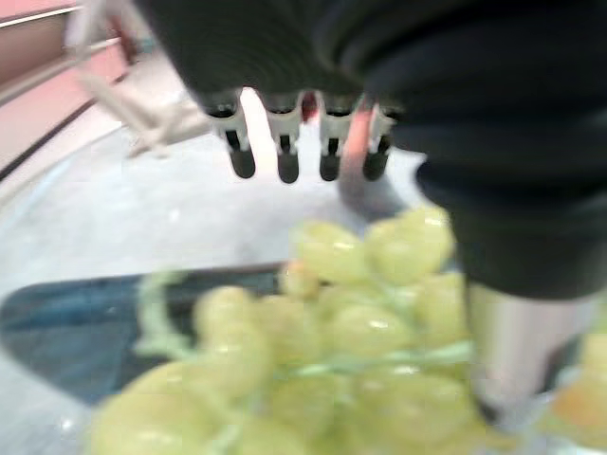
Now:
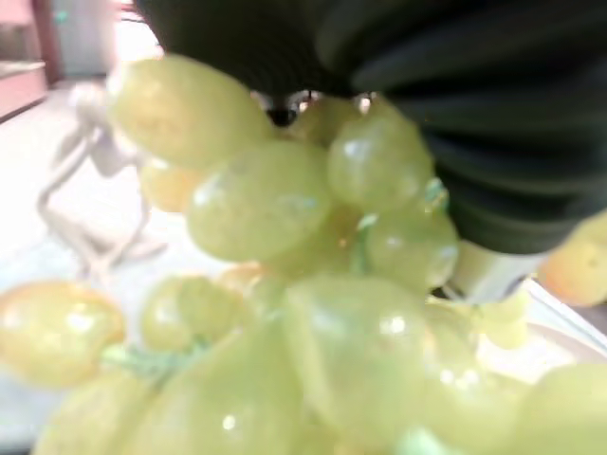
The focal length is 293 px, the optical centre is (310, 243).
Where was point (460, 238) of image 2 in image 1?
moved
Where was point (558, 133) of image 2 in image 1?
on the gripper
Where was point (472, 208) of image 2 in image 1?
on the gripper
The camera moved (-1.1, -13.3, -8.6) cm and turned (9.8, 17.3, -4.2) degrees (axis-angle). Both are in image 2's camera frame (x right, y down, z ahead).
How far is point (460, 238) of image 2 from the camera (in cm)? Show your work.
In image 1: it moved, so can't triangulate
Depth: about 6.7 cm
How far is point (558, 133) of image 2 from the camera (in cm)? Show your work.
In image 1: it moves with the camera, so can't triangulate
Depth: about 3.9 cm
